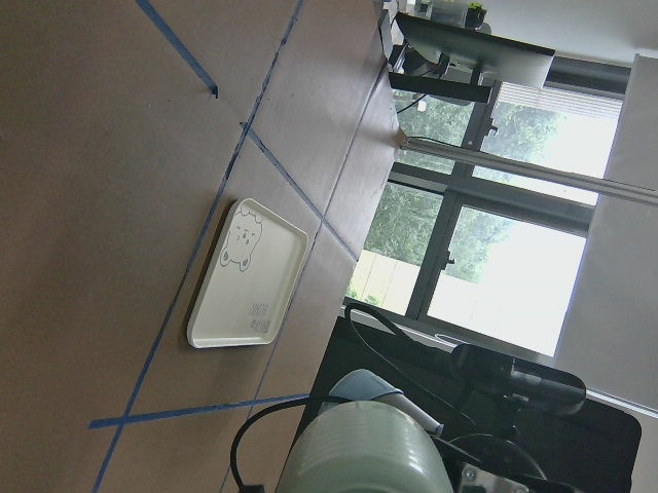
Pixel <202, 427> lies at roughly 30.2 inches from the camera.
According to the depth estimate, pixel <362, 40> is 36.7 inches from the camera.
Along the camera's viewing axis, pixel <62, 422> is 18.8 inches out.
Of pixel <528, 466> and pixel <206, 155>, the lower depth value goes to pixel <528, 466>.
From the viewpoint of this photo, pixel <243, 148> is 25.4 inches away.
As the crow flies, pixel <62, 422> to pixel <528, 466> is 17.0 inches.
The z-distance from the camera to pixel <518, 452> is 11.9 inches.
